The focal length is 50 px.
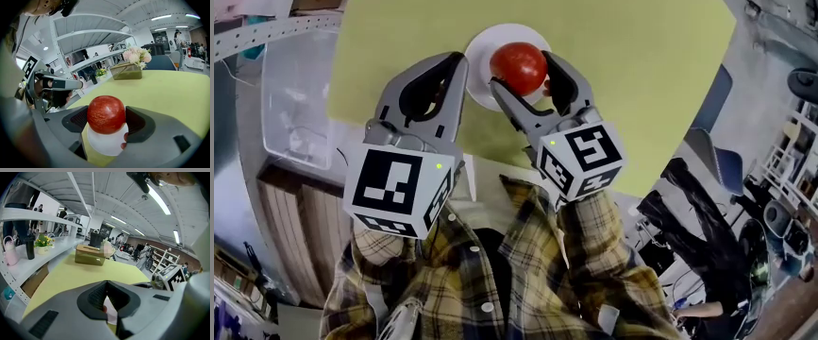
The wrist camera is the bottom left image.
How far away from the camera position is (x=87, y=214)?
1.180 meters

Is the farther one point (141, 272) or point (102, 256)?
point (141, 272)

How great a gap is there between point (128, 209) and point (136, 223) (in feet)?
5.305

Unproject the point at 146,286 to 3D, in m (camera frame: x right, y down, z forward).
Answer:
(0.150, 0.113, 0.142)

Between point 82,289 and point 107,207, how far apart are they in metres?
4.165

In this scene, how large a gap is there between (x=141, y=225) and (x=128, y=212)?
1.638 m

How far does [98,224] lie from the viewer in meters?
4.657

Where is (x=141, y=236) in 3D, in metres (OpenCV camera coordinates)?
(3.752, -2.037, 4.493)

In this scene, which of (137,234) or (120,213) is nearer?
(120,213)

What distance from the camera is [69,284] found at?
0.177 meters

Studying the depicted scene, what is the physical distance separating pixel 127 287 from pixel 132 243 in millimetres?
5951

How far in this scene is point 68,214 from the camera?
32.64 inches

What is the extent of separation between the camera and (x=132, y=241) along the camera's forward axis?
5.076 m

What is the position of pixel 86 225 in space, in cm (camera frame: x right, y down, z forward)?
(-186.3, -300.7, 451.2)

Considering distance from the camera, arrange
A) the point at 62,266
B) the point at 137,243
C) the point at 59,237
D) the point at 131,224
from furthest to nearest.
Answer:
the point at 137,243 → the point at 131,224 → the point at 59,237 → the point at 62,266

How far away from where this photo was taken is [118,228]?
4763 mm

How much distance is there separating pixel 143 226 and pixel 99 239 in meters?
4.067

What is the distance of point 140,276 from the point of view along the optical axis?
0.439 meters

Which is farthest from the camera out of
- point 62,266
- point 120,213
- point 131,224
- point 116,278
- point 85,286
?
point 131,224

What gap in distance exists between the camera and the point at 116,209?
98.43 inches

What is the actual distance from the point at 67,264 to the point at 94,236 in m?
0.934

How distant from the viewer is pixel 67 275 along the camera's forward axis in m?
0.203

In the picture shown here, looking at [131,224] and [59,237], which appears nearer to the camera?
[59,237]
